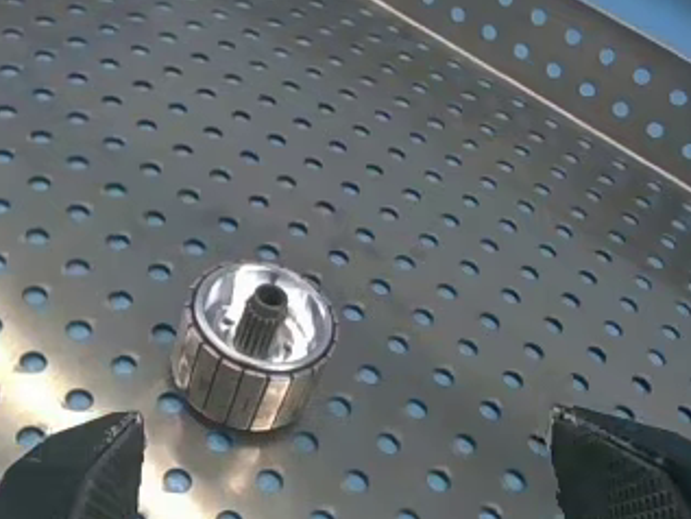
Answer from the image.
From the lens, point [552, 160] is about 0.38 m away.
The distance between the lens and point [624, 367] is 0.30 m.
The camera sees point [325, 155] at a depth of 0.33 m.
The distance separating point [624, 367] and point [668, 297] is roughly 0.05 m.
